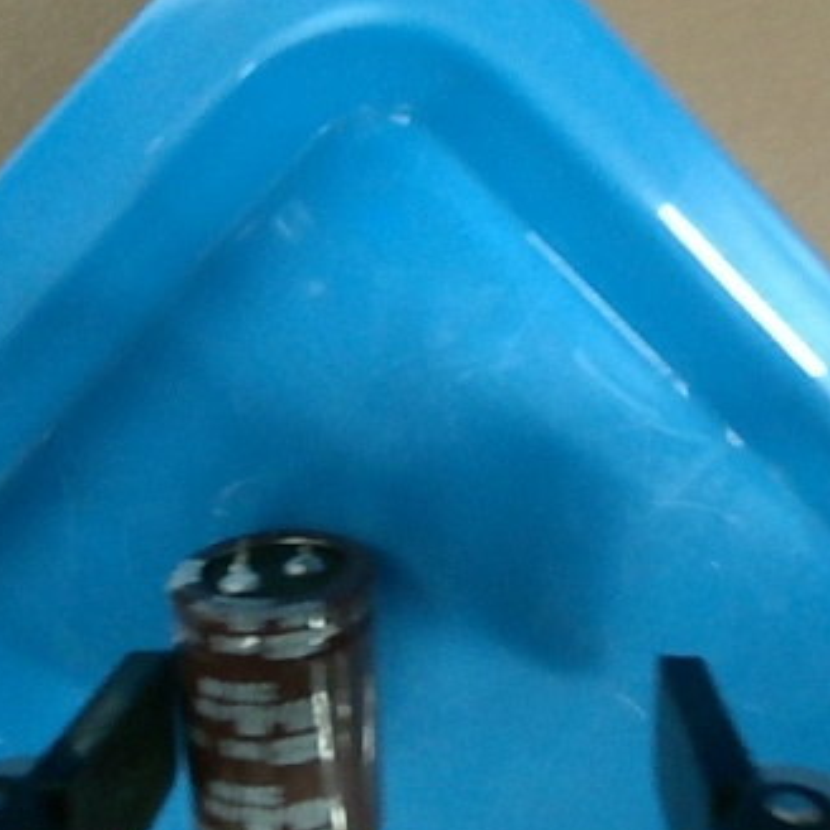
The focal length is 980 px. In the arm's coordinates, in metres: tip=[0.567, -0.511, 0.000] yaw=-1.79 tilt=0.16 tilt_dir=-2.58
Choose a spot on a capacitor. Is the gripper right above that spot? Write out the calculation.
Capacitor: at (277, 709)
Spot straight below the gripper: (413, 713)
Offset right in the image ≈ -0.019 m
Offset up in the image ≈ 0.022 m
Image right, in the arm's axes = (cos(yaw), sin(yaw)) = (cos(-1.79), sin(-1.79)) = (-0.217, -0.976)
Image up, in the arm's axes = (-sin(yaw), cos(yaw)) = (0.976, -0.217)
Move = offset right × image right + offset up × image up = -0.019 × (-0.217, -0.976) + 0.022 × (0.976, -0.217) = (0.026, 0.014) m
Goal = tip + move = (0.567, -0.511) + (0.026, 0.014) = (0.593, -0.497) m
Distance to move = √(0.026² + 0.014²) = 0.030 m
Lined up (within 0.02 m)? 0.030 ≥ 0.02, so no
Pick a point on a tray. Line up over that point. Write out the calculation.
Tray: at (416, 13)
Spot straight below the gripper: (413, 713)
Offset right in the image ≈ 0.003 m
Offset up in the image ≈ 0.110 m
Image right, in the arm's axes = (cos(yaw), sin(yaw)) = (cos(-1.79), sin(-1.79)) = (-0.217, -0.976)
Image up, in the arm's axes = (-sin(yaw), cos(yaw)) = (0.976, -0.217)
Move = offset right × image right + offset up × image up = 0.003 × (-0.217, -0.976) + 0.110 × (0.976, -0.217) = (0.107, -0.027) m
Goal = tip + move = (0.567, -0.511) + (0.107, -0.027) = (0.674, -0.538) m
Distance to move = √(0.107² + (-0.027)²) = 0.110 m
Already lined up (within 0.02 m)? 0.110 ≥ 0.02, so no
